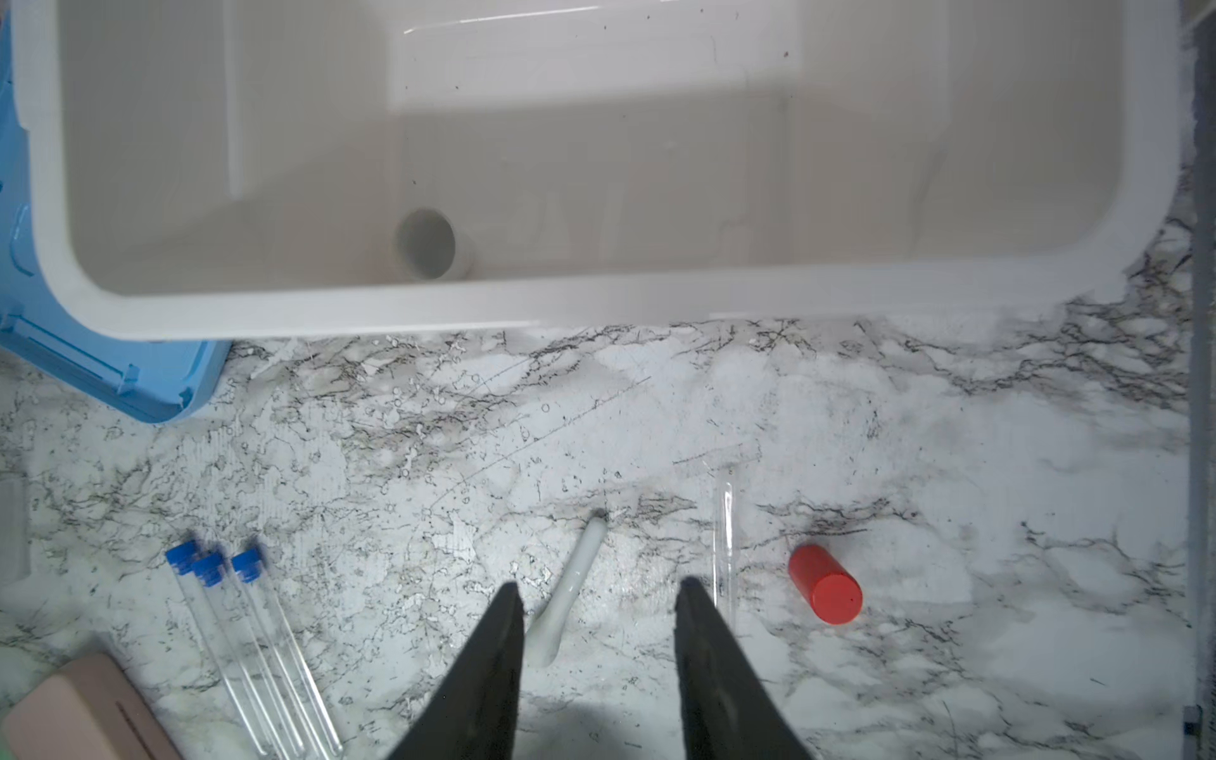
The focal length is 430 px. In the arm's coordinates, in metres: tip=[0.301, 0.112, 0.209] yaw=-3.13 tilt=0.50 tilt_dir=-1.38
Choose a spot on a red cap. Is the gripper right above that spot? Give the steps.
Red cap: pixel (829, 589)
Where the gripper would land: (613, 450)
Error right in the image ≈ 0.125 m
Error up in the image ≈ -0.066 m
Image right, in the arm's axes = (cos(yaw), sin(yaw)) = (cos(-3.13), sin(-3.13)) = (-1.000, -0.012)
Image up, in the arm's axes = (-sin(yaw), cos(yaw)) = (0.012, -1.000)
Move = error right × image right + error up × image up = 0.125 × (-1.000, -0.012) + (-0.066) × (0.012, -1.000) = (-0.126, 0.065) m
Target = tip + move = (0.301, 0.112) + (-0.126, 0.065) = (0.175, 0.177) m
Distance to move = √((-0.126)² + 0.065²) = 0.142 m
Lined up (within 0.02 m)? 0.142 ≥ 0.02, so no
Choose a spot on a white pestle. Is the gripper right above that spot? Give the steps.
White pestle: pixel (542, 639)
Where the gripper would land: (613, 450)
Error right in the image ≈ -0.049 m
Error up in the image ≈ -0.123 m
Image right, in the arm's axes = (cos(yaw), sin(yaw)) = (cos(-3.13), sin(-3.13)) = (-1.000, -0.012)
Image up, in the arm's axes = (-sin(yaw), cos(yaw)) = (0.012, -1.000)
Move = error right × image right + error up × image up = -0.049 × (-1.000, -0.012) + (-0.123) × (0.012, -1.000) = (0.048, 0.124) m
Target = tip + move = (0.301, 0.112) + (0.048, 0.124) = (0.349, 0.236) m
Distance to move = √(0.048² + 0.124²) = 0.133 m
Lined up (within 0.02 m)? 0.133 ≥ 0.02, so no
